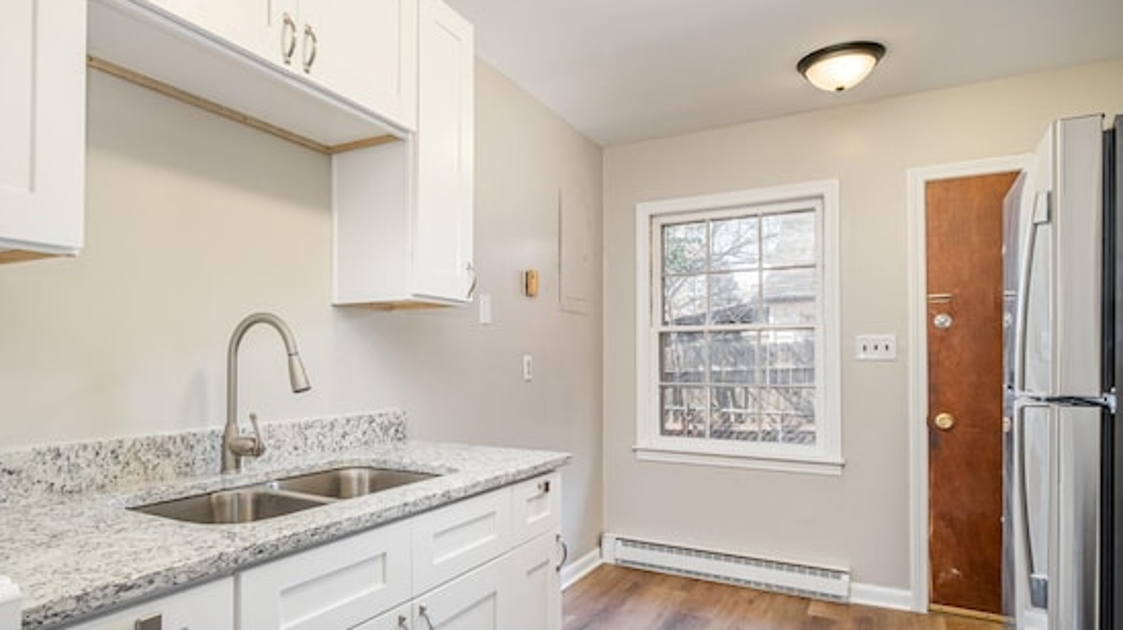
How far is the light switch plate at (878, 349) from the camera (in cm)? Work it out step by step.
Opposite edges: (854, 347), (896, 347)
Real size ≈ 20.6 cm
Apparent size = 896 − 854 = 42 px
Focal length ≈ 670 px
Depth = focal length × real size ÷ apparent size = 670 × 20.6 ÷ 42 = 328.6 cm
